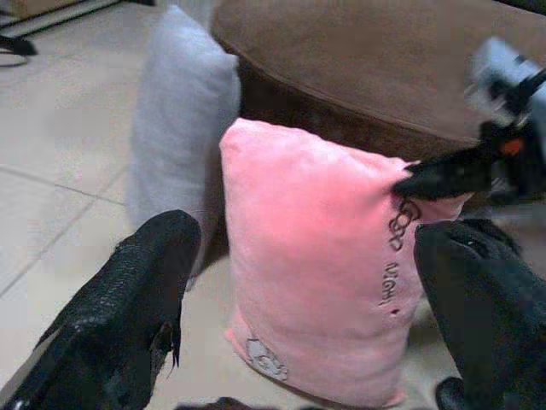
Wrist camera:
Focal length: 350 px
1. Any idea how far the pink pillow at pixel [316, 257] is from the spot at [291, 66]? No need to be exact.
0.24 meters
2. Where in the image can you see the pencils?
Pencils not found
